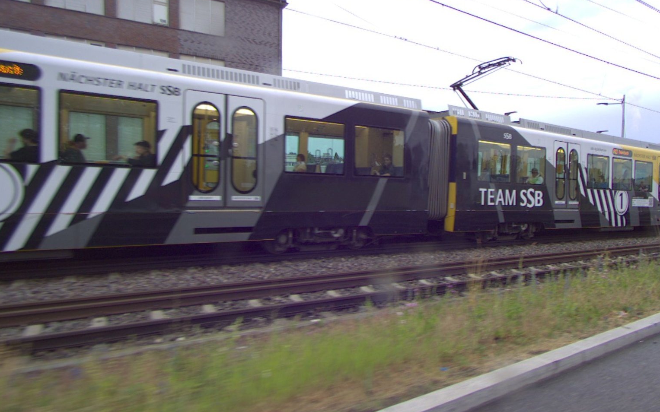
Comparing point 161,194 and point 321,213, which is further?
point 321,213

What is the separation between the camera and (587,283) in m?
6.14

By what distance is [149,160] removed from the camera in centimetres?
769

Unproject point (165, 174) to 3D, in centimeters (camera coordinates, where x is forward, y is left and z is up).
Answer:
(779, 294, 54)

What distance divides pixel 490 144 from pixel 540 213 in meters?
3.08

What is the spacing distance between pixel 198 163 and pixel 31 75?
4020 millimetres

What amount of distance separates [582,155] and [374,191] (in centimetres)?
888

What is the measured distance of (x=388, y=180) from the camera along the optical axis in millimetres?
10149

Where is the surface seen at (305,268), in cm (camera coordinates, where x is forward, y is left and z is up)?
(843, 48, -117)

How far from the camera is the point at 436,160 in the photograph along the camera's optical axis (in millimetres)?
11115

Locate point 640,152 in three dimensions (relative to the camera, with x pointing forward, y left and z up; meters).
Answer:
(16.29, -12.34, 2.04)

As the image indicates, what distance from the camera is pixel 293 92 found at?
897 centimetres

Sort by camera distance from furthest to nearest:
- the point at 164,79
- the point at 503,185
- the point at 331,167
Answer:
the point at 503,185 > the point at 331,167 > the point at 164,79

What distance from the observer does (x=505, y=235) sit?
42.9 ft

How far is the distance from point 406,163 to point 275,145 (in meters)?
3.45

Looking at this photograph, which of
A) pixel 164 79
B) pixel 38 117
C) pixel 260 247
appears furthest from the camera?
pixel 260 247

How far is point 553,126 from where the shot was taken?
45.6 ft

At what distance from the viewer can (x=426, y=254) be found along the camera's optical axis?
34.2ft

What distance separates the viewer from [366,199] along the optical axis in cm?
981

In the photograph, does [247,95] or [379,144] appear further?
[379,144]

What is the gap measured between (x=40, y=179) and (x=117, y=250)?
2.77m

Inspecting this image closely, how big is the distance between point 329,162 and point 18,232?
5980mm

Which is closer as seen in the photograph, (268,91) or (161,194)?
(161,194)
